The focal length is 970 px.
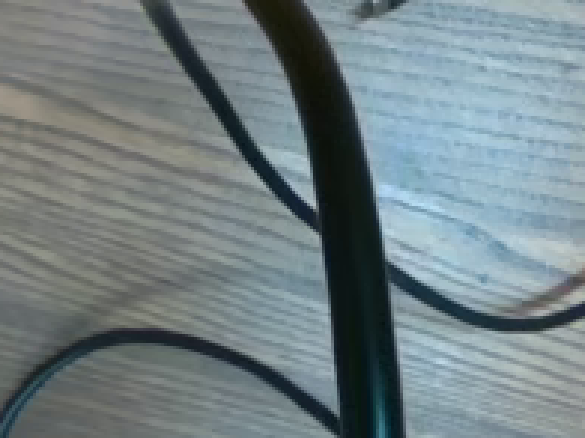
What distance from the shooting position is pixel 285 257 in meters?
0.341

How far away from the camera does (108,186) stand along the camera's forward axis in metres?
0.337

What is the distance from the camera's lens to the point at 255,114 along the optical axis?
34.1cm

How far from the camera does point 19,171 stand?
33.5cm

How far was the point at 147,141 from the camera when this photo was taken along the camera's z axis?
338 millimetres

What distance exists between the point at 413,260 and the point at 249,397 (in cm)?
7.5

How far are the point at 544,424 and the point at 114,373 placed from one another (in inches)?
6.11

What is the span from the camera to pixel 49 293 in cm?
33.5

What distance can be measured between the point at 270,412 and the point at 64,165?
0.360 ft

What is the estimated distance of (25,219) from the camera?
1.100 ft

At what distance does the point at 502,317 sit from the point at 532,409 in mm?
36

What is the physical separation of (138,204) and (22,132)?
0.044 m

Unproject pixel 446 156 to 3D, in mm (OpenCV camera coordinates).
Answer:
(55, -22, 345)

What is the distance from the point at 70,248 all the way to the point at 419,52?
0.138m

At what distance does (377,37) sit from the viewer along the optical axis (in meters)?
0.344

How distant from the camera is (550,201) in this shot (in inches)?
13.67

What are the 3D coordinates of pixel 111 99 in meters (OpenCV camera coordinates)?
(-0.060, -0.039, 0.338)

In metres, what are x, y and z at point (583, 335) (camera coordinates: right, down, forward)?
(0.107, 0.043, 0.348)
